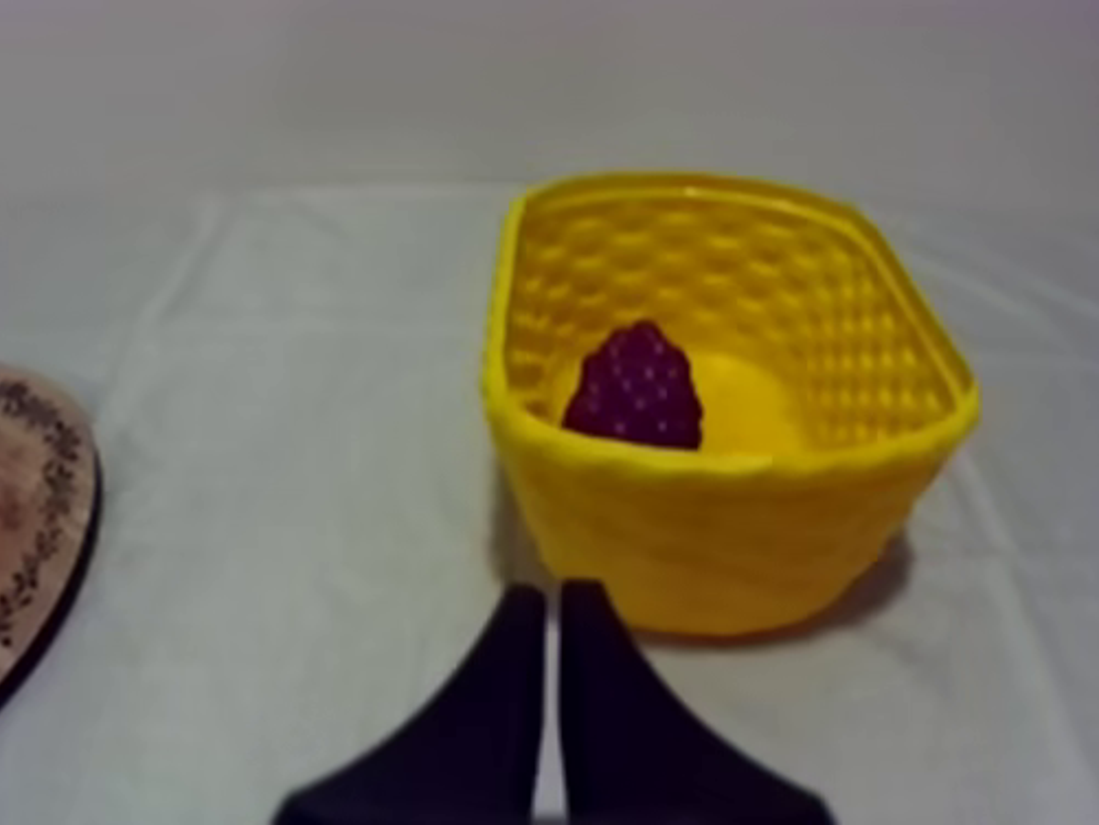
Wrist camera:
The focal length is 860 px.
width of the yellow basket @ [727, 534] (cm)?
15.5 centimetres.
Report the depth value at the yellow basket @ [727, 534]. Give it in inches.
10.4 inches.
